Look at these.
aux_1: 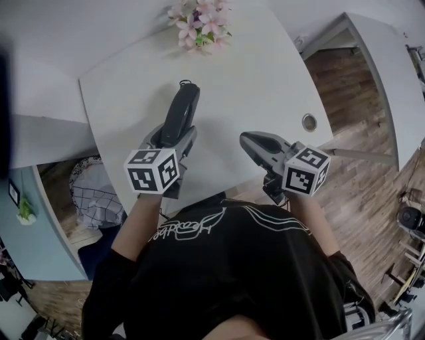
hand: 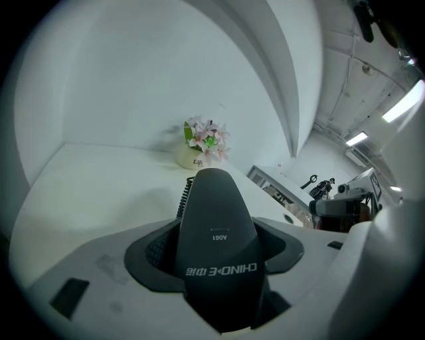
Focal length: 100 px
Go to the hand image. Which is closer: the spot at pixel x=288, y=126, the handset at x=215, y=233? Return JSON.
{"estimate": "handset at x=215, y=233"}
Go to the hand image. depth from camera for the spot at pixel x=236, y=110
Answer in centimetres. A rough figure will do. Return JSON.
{"estimate_cm": 49}
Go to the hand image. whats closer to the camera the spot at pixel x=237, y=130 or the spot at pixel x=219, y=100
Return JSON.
{"estimate": "spot at pixel x=219, y=100"}
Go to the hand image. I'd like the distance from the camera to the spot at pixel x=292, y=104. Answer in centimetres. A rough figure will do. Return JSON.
{"estimate_cm": 68}
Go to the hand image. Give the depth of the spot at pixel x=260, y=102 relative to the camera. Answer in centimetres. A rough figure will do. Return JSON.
{"estimate_cm": 56}
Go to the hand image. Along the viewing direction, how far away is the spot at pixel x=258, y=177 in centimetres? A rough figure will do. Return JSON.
{"estimate_cm": 118}
